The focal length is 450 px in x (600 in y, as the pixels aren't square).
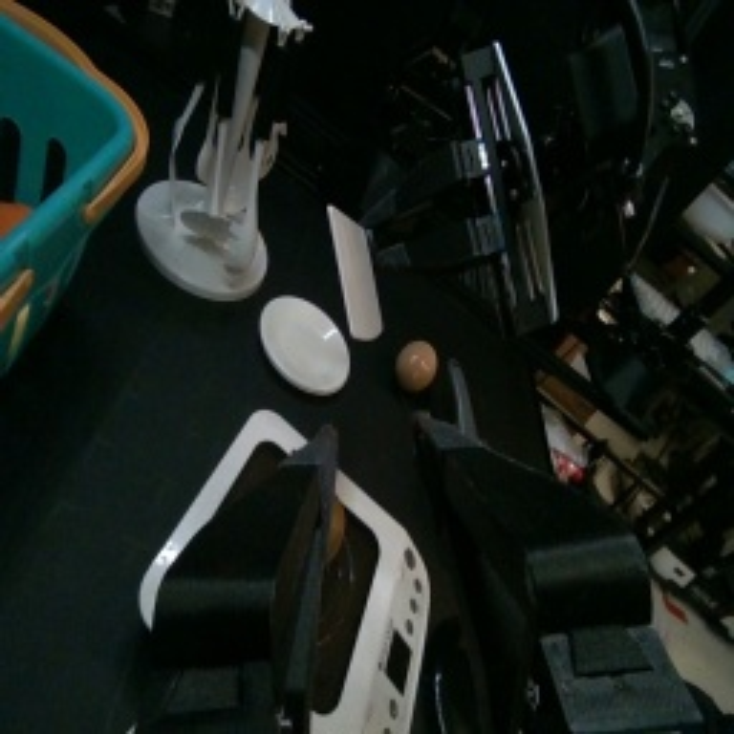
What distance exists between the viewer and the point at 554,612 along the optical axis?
0.071 metres

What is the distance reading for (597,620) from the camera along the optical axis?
71mm

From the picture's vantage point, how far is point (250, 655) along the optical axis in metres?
0.069

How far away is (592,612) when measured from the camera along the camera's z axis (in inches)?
2.80

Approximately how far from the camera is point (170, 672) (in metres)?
0.069

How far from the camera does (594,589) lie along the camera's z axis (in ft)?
0.234

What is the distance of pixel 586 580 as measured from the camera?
7.1 centimetres
